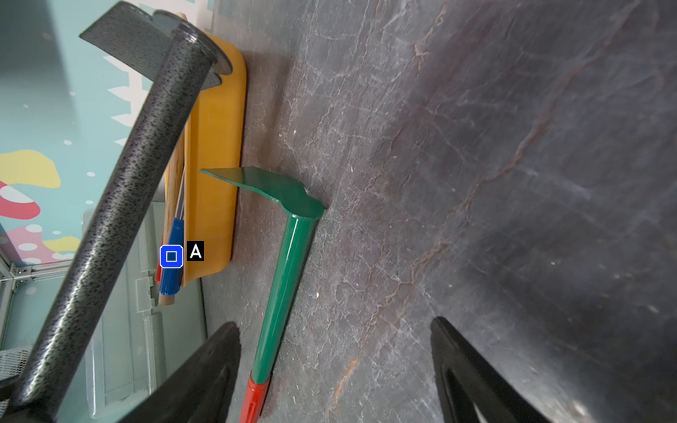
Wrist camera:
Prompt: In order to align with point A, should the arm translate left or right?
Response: left

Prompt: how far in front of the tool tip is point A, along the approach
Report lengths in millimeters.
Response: 214 mm

